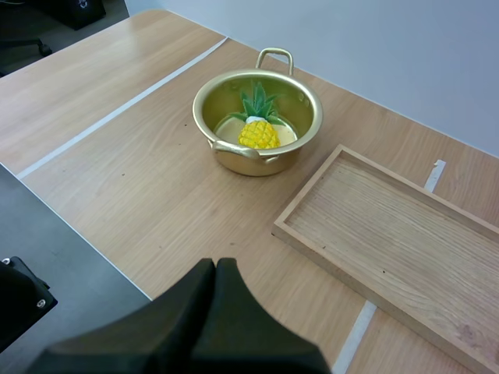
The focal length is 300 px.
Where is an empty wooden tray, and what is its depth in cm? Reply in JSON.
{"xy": [405, 249], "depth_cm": 34.7}
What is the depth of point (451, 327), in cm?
30.0
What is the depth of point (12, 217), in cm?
115.9
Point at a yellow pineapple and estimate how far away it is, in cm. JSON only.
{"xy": [257, 131], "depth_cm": 37.9}
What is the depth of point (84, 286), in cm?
102.5
